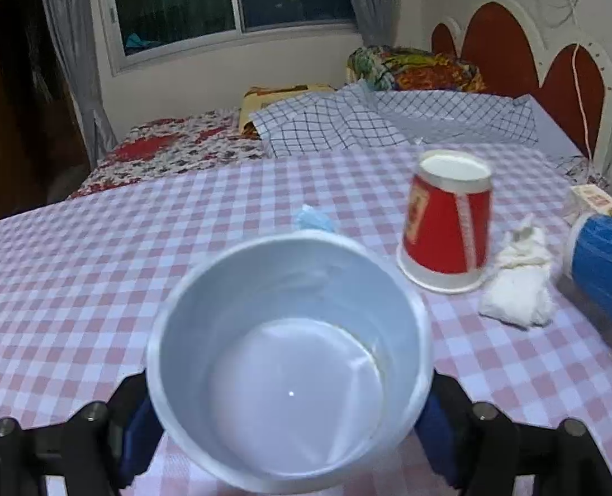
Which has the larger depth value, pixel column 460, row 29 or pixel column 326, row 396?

Pixel column 460, row 29.

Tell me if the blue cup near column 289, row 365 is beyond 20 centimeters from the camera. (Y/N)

N.

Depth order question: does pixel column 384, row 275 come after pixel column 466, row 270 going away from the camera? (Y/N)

N.

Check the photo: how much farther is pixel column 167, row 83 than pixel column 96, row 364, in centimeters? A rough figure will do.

Roughly 173 centimeters.

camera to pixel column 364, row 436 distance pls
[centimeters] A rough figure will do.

Roughly 10 centimeters.

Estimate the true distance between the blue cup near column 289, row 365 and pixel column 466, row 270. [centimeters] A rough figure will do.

Roughly 15 centimeters.

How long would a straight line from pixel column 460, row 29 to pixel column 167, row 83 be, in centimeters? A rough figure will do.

Roughly 182 centimeters.

